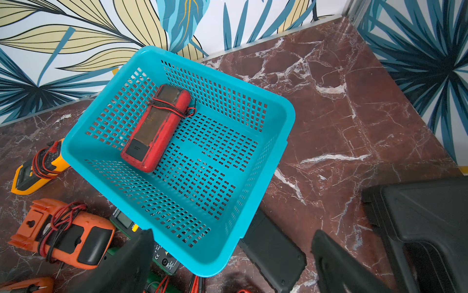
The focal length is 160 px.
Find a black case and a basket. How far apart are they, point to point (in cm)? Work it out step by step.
Black case: pixel (417, 228), depth: about 21.9 cm
Basket: pixel (278, 119), depth: about 28.0 cm
Difference across the image: about 22.1 cm
Depth difference = 28.0 - 21.9 = 6.1 cm
Distance = sqrt(difference across the image^2 + depth difference^2) = sqrt(22.1^2 + 6.1^2) = 22.9 cm
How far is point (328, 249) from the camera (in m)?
0.079
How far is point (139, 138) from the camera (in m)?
0.356
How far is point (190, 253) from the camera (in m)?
0.213
